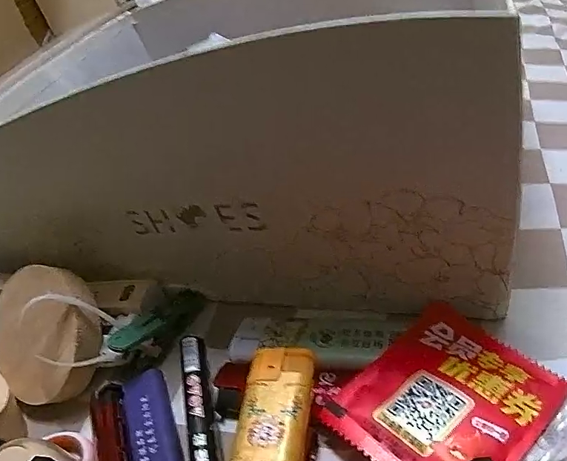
Quick sanity check: point (x=426, y=17) more than 5 centimetres out from the camera? True or false?
Answer:
True.
What is the distance between the camera and point (x=138, y=133)?
Answer:
15.6 centimetres.
Next: depth of point (x=315, y=300) minus depth of point (x=84, y=110).
Answer:
3.4 centimetres.
Depth of point (x=39, y=444) from the viewer?
Answer:
12.5 centimetres.
